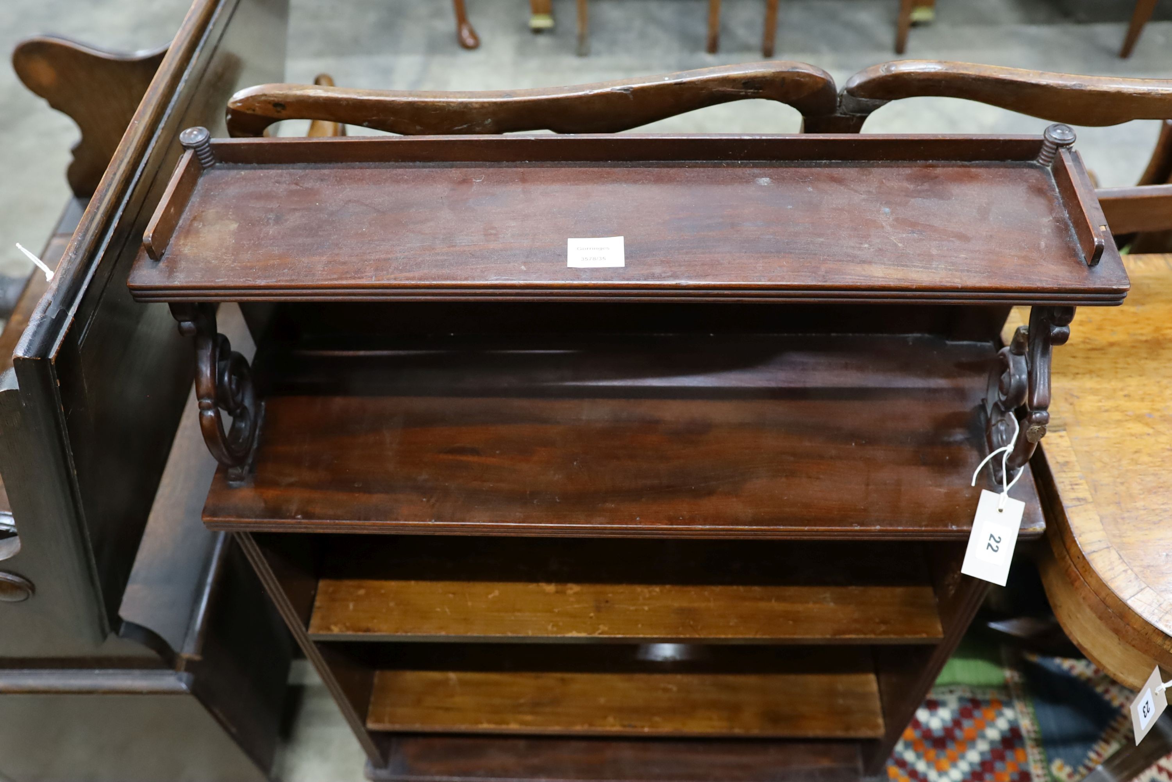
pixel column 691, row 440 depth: 109.9 centimeters
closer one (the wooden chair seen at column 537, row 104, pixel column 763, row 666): the wooden chair seen at column 537, row 104
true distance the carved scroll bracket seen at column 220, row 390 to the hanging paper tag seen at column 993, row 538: 59.8 centimeters
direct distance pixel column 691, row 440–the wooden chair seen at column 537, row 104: 29.5 centimeters
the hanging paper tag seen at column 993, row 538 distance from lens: 103.2 centimeters
